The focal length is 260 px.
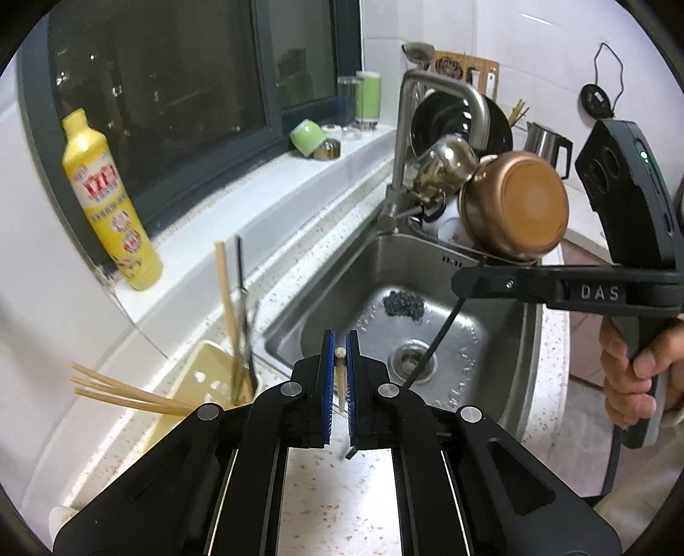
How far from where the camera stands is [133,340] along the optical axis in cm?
24.9

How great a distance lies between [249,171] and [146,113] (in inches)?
9.65

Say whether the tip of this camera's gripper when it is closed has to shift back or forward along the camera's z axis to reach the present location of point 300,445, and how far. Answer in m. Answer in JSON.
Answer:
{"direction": "back", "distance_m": 0.062}

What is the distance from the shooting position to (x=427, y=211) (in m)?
0.557

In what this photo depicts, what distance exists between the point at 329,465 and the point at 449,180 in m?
0.566

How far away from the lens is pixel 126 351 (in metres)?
0.242

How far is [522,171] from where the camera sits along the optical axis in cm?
35.8

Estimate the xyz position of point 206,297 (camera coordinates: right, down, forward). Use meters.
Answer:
(-0.187, 0.028, 0.346)

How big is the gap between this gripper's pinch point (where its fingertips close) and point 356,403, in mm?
53

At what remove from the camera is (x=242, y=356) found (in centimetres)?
22.0

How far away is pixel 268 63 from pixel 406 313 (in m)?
0.631

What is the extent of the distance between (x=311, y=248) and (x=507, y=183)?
393 millimetres

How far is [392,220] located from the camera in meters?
0.515

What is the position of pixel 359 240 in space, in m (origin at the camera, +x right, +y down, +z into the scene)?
(0.047, -0.076, 0.535)

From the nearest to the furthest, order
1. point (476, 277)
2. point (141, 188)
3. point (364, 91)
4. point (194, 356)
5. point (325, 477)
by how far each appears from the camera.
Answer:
point (476, 277) → point (194, 356) → point (325, 477) → point (141, 188) → point (364, 91)

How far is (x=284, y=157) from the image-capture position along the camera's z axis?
53.2cm

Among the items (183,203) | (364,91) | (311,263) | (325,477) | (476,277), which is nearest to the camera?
(476,277)

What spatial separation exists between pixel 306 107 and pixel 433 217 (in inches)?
16.01

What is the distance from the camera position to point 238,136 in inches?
16.32

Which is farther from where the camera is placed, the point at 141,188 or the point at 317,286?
the point at 317,286

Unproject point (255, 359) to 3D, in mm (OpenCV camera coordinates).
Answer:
(-119, 119, 358)

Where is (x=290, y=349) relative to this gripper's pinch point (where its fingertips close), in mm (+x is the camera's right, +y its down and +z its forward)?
(-70, 74, 259)

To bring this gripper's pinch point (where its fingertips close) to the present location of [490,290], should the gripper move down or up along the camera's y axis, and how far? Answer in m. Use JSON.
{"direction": "up", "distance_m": 0.027}

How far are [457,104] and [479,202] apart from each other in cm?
40.1

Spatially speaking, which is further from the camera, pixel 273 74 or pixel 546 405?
pixel 273 74

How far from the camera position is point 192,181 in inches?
14.46

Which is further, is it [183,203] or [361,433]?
[183,203]
